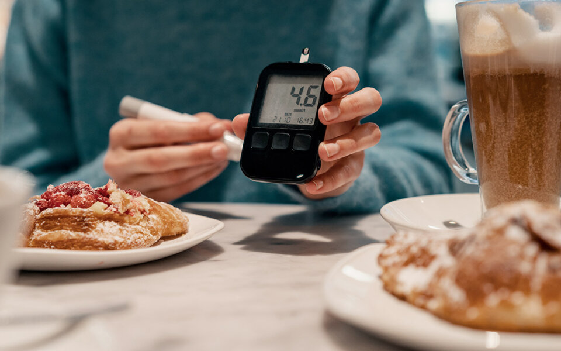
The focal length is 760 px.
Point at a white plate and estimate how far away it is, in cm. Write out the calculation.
Location: (115, 257)
Edge pixels: (19, 267), (222, 227)
Apparent span = √((222 − 19)² + (267 − 227)²) = 207 px
Real span ≈ 15.9 cm
Depth = focal length × real span ÷ apparent span = 760 × 15.9 ÷ 207 = 58.4 cm
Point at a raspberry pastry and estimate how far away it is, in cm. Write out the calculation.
Location: (98, 218)
Edge pixels: (24, 217), (187, 219)
Apparent span = √((187 − 24)² + (219 − 217)²) = 163 px
Real span ≈ 13.4 cm
Depth = focal length × real span ÷ apparent span = 760 × 13.4 ÷ 163 = 62.5 cm
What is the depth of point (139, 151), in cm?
90.3
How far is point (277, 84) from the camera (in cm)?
71.6
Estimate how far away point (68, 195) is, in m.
0.645
